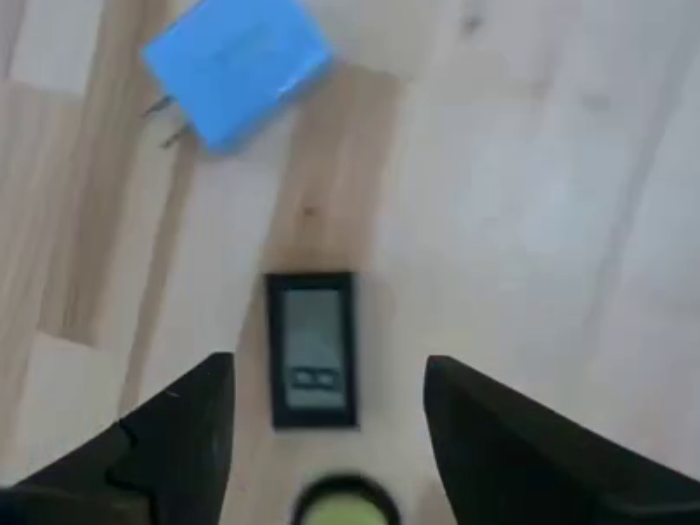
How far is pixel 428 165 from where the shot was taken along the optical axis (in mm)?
222

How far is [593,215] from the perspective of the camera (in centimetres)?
22.4

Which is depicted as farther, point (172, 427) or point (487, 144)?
point (487, 144)

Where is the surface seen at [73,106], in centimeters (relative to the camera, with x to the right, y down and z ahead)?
(-11.2, -6.3, 21.8)

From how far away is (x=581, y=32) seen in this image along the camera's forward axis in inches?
8.64

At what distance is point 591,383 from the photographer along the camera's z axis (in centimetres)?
22.9

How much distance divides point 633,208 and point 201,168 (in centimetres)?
16.4

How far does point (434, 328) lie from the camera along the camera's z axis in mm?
227

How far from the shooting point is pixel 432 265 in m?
0.225

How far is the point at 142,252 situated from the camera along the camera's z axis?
0.222 m

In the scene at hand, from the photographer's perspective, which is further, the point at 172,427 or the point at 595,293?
the point at 595,293

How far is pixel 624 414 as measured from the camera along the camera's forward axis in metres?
0.230

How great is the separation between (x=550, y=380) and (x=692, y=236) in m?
0.074

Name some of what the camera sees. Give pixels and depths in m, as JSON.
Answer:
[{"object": "light-blue block", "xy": [236, 54], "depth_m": 0.191}, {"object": "black flat rectangle", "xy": [312, 352], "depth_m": 0.215}]

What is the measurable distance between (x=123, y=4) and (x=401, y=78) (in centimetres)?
11.2

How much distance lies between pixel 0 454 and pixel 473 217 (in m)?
0.225

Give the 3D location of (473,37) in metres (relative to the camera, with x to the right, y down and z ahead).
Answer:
(0.045, -0.083, 0.219)
